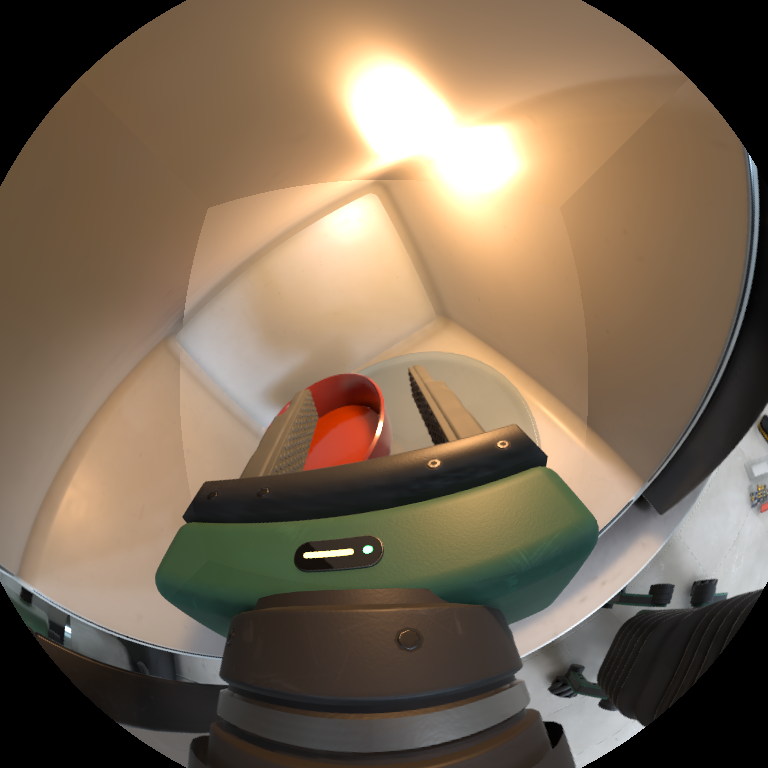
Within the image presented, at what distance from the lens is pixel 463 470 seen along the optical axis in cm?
6.2

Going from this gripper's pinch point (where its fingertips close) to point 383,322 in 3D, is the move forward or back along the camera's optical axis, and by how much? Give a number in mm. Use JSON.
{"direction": "forward", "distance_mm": 160}

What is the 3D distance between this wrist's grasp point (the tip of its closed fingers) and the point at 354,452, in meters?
0.07

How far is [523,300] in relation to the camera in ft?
0.53

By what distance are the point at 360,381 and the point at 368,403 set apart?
26 millimetres

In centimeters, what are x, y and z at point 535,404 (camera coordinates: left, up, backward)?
(-13.8, -1.9, -20.8)

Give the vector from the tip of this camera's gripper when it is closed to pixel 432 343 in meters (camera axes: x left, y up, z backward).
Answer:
(-0.082, 0.062, -0.161)

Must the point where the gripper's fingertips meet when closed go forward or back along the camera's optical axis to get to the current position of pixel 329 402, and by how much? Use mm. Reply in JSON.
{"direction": "forward", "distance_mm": 92}

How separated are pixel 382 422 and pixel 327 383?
104mm

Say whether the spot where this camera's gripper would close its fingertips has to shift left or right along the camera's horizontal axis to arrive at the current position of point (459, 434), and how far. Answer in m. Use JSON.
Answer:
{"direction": "right", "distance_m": 0.044}

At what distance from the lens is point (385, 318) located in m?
0.34

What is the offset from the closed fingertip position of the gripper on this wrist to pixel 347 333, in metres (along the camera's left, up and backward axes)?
(0.032, 0.074, -0.154)

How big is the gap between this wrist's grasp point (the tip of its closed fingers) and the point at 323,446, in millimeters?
92

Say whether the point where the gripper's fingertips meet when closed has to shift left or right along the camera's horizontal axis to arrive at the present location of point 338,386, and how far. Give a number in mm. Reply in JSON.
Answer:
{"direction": "left", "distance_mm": 31}

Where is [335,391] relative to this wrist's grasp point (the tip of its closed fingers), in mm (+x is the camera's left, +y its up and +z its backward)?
(35, -1, -85)

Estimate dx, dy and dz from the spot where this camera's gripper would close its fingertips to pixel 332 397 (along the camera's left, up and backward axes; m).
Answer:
(0.039, -0.008, -0.089)

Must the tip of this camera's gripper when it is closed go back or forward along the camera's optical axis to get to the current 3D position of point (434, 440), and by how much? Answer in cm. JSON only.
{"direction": "back", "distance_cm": 6.0}

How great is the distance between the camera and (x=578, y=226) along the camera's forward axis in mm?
80

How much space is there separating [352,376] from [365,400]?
2.8cm

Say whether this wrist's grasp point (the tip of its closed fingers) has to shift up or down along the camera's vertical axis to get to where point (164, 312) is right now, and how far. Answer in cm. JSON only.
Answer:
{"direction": "up", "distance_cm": 5.0}
